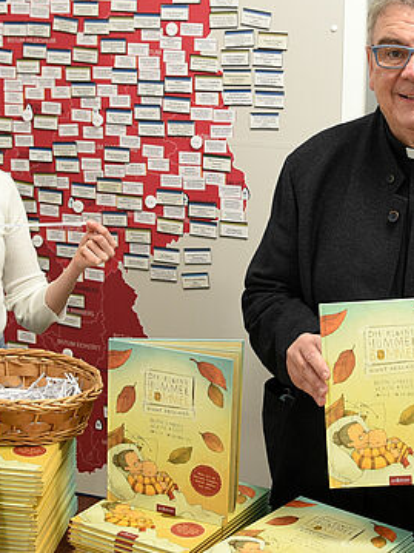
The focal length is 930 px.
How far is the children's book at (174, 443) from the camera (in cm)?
175.3
